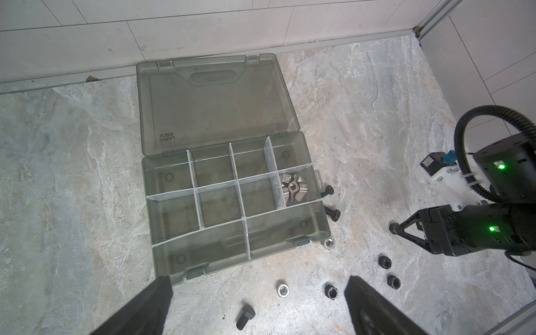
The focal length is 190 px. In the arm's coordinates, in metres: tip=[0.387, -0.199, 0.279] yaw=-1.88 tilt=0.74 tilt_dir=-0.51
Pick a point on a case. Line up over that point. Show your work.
Case: at (220, 255)
Going straight down, the gripper lands at: (231, 245)
Offset right in the picture ≈ -0.018 m
Offset up in the picture ≈ -0.015 m
Picture right, in the arm's axes = (cos(yaw), sin(yaw)) = (cos(-1.88), sin(-1.88)) = (-0.304, -0.953)
Picture up, in the arm's axes = (-sin(yaw), cos(yaw)) = (0.953, -0.304)
Move = offset right × picture right + offset up × picture up = -0.018 × (-0.304, -0.953) + (-0.015) × (0.953, -0.304) = (-0.009, 0.022) m
Goal = tip + move = (0.387, -0.199) + (-0.009, 0.022) = (0.378, -0.177) m
Length of the move = √((-0.009)² + 0.022²) = 0.024 m
Lined up to begin with (within 0.02 m)? 0.024 ≥ 0.02, so no
